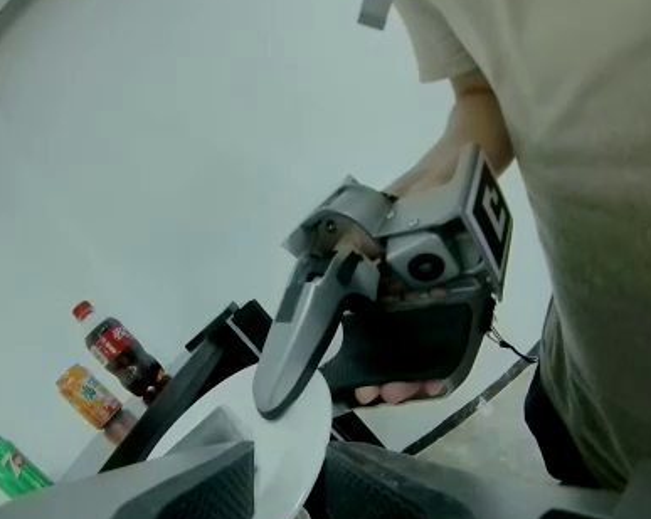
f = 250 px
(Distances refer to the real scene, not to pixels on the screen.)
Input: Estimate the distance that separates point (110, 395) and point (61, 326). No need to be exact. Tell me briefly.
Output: Looks like 393 mm.
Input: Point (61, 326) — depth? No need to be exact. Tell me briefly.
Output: Point (61, 326) sits about 459 mm away.
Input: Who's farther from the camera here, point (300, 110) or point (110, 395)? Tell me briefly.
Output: That would be point (300, 110).
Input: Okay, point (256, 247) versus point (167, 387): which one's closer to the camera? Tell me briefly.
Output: Point (167, 387).
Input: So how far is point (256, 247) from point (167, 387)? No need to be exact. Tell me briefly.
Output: Best guess: 536 mm.
